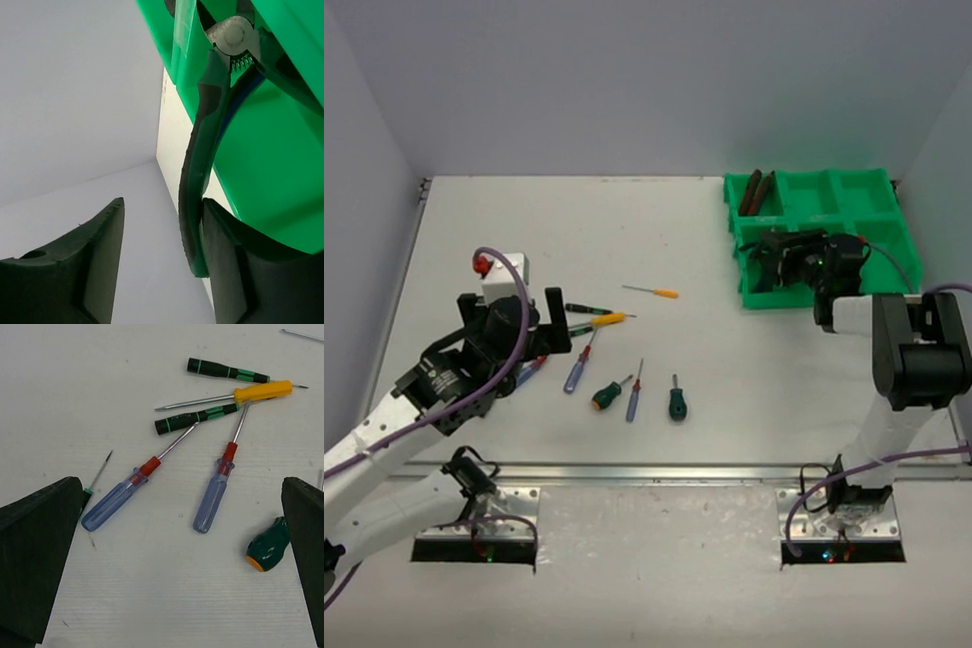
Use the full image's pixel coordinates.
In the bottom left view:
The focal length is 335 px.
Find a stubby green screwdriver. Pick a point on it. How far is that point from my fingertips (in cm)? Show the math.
Where the fingertips would meet: at (180, 484), depth ≈ 14.9 cm
Stubby green screwdriver: at (268, 544), depth ≈ 33.4 cm
Ahead = object depth - fingertip depth = 33.4 - 14.9 = 18.5 cm
Right of the fingertips ≈ 8.1 cm
Down from the fingertips ≈ 8.1 cm
Distance = sqrt(ahead^2 + right^2 + down^2) = sqrt(18.5^2 + 8.1^2 + 8.1^2) = 21.8 cm
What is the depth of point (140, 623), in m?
0.336
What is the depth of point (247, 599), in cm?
34.8
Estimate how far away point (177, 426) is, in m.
0.365
